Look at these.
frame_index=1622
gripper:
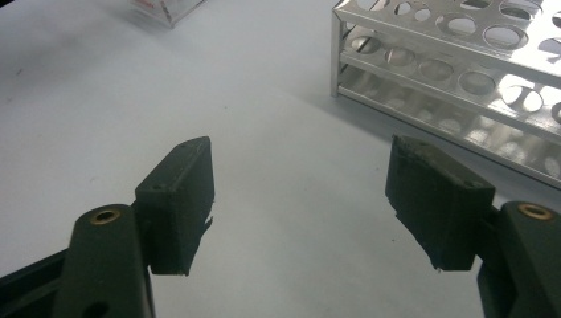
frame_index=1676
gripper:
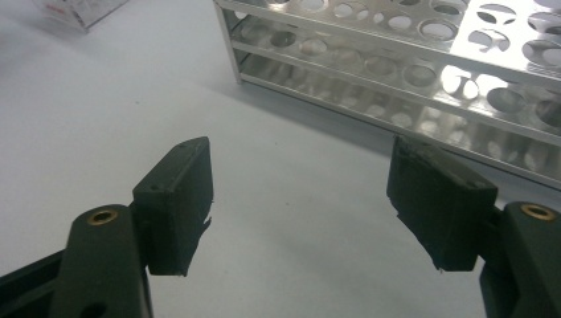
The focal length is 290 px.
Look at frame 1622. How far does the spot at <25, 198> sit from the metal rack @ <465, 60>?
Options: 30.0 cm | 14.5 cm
30.0 cm
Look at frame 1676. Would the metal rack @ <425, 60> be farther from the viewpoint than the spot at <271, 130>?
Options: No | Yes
No
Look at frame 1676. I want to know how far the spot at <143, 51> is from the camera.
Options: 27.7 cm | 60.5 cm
27.7 cm
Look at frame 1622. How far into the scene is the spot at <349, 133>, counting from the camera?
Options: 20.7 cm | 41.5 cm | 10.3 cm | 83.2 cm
20.7 cm
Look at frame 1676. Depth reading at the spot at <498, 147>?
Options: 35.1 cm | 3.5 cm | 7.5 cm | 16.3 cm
16.3 cm
